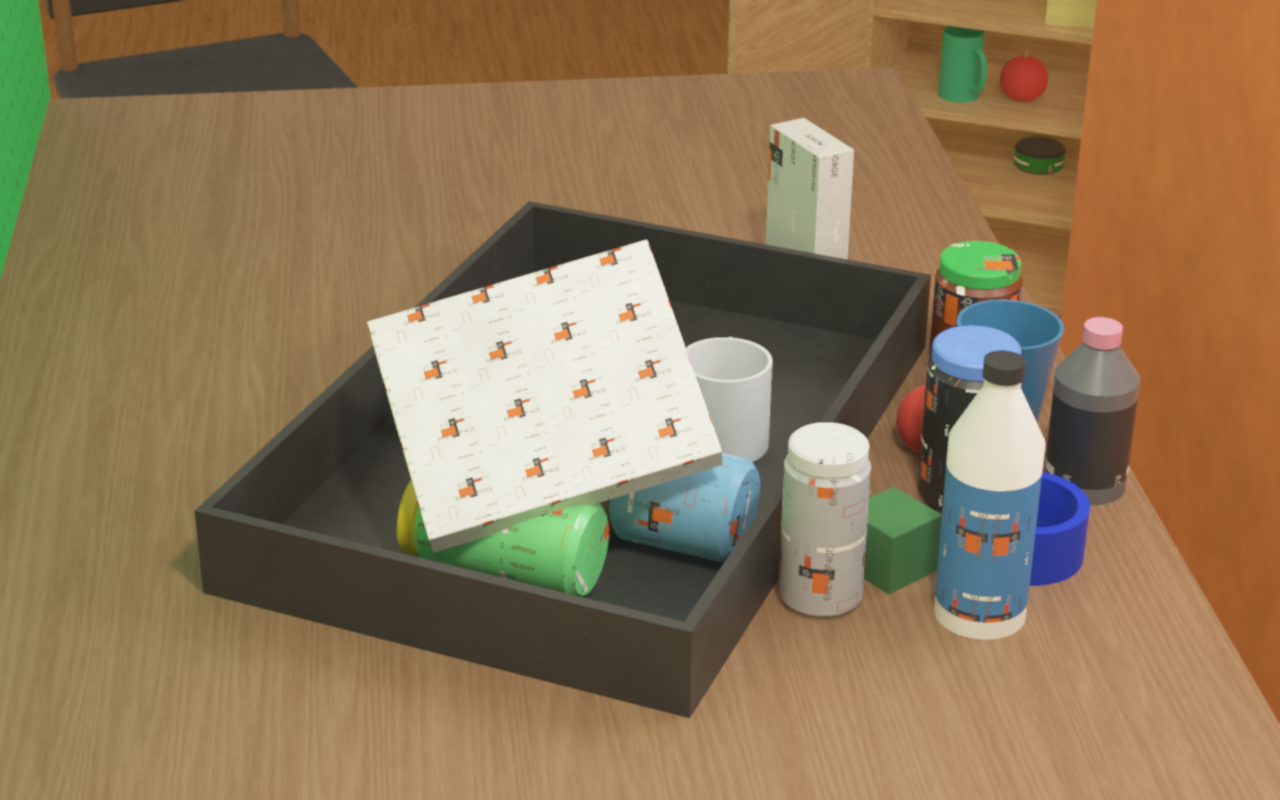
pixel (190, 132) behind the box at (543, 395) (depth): 79 centimeters
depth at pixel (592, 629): 162 centimeters
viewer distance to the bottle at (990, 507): 165 centimeters
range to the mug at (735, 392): 188 centimeters
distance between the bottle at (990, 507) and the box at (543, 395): 35 centimeters
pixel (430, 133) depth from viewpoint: 253 centimeters
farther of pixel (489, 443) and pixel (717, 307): pixel (717, 307)
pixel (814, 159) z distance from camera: 207 centimeters
